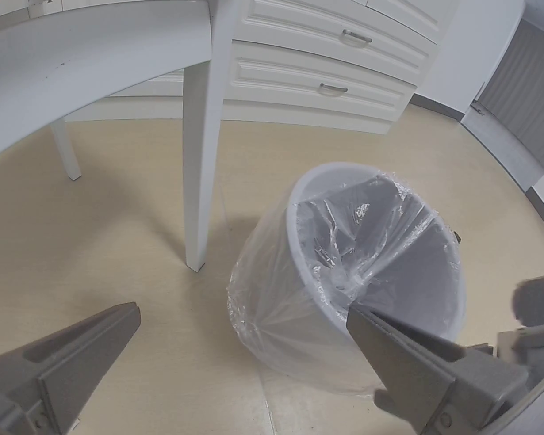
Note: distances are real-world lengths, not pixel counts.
The distance separating pixel 285,303 and pixel 181,337 is roughly 23cm.
Comparing pixel 285,303 with pixel 232,199, the nearer to the camera is pixel 285,303.
Seen from the camera, pixel 181,337 lies at a depth of 32cm.
Seen from the camera, pixel 282,386 lies at a depth of 32cm.
In the depth comparison of pixel 93,142 and pixel 81,201, the closer one is pixel 81,201.
